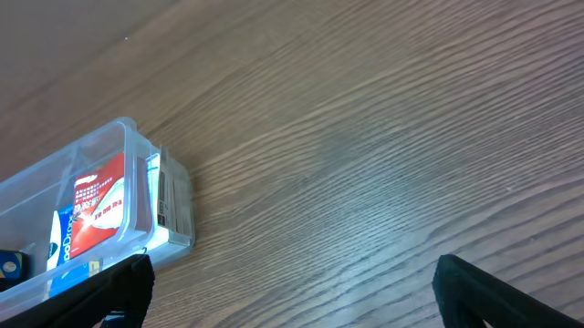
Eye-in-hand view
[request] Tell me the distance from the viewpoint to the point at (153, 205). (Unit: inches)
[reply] 10.7 inches.
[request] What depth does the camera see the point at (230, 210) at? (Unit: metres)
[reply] 0.320 metres.
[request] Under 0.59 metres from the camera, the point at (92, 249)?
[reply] Yes.
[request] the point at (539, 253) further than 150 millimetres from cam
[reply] Yes.
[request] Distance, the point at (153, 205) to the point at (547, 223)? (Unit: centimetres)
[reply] 31.8 centimetres.
